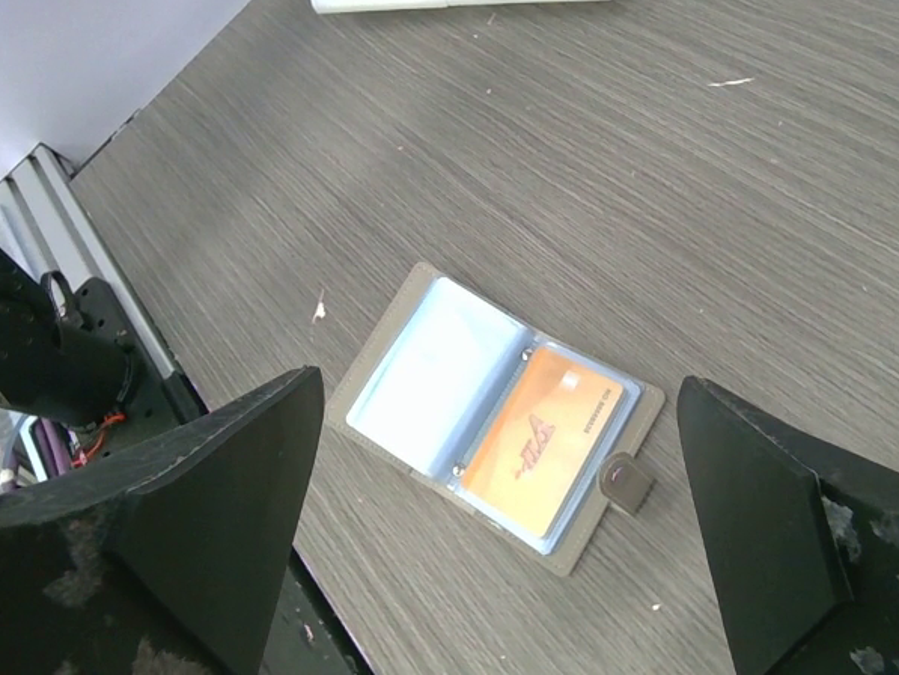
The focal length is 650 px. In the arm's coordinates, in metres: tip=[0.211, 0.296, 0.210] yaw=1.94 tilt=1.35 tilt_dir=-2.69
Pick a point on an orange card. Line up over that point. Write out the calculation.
Orange card: at (527, 463)
Where the gripper would land: (634, 512)
Gap right in the image ~ -0.053 m
Gap up in the image ~ 0.027 m
Image right, in the arm's axes = (cos(yaw), sin(yaw)) = (cos(1.94), sin(1.94)) = (-0.361, 0.933)
Image up, in the arm's axes = (-sin(yaw), cos(yaw)) = (-0.933, -0.361)
Move = gap right * image right + gap up * image up = -0.053 * (-0.361, 0.933) + 0.027 * (-0.933, -0.361) = (-0.006, -0.059) m
Target = tip + move = (0.211, 0.296) + (-0.006, -0.059) = (0.205, 0.237) m
Length of the move = sqrt((-0.006)**2 + (-0.059)**2) = 0.059 m
Already lined up (within 0.02 m)? 0.059 >= 0.02, so no
